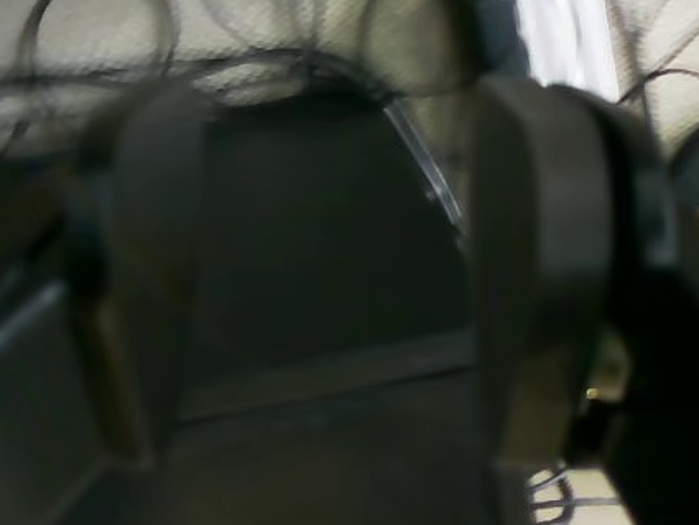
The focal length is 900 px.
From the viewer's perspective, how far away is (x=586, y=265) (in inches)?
3.38

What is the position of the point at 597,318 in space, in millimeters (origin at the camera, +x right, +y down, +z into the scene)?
(24, 5, 89)

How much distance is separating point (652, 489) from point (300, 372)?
234 millimetres

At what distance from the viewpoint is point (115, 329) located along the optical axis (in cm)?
9.3

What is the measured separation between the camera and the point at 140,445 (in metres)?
0.104

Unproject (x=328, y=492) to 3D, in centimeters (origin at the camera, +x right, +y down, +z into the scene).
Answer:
(-0.8, 8.2, 32.9)

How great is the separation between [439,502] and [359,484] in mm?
32

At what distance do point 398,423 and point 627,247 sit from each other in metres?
0.245

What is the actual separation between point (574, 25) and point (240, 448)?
54.8cm

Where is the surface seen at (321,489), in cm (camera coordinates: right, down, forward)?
(-1.0, 8.1, 32.8)

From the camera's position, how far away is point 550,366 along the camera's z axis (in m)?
0.091

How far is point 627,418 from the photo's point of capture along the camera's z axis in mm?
93

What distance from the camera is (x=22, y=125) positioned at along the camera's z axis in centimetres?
73.8

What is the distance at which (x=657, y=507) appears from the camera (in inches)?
3.51

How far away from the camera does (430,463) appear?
13.08 inches

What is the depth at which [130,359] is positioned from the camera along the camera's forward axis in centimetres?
9.7

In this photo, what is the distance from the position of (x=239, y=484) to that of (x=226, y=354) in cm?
4.6

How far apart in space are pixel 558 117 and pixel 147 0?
2.220 ft
